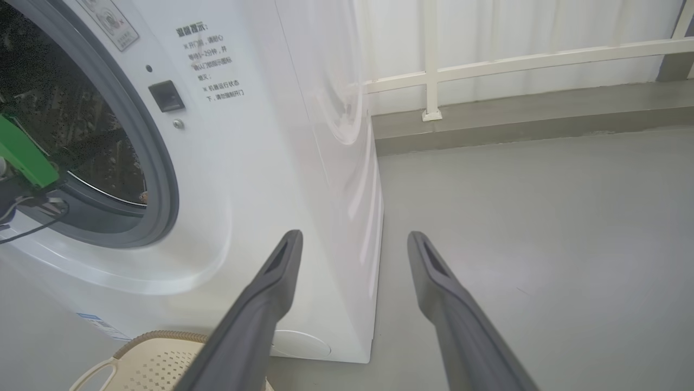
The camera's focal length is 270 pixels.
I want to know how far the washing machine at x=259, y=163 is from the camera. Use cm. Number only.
20.2
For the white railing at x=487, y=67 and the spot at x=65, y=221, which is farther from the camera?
white railing at x=487, y=67
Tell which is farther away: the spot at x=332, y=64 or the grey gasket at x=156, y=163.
spot at x=332, y=64
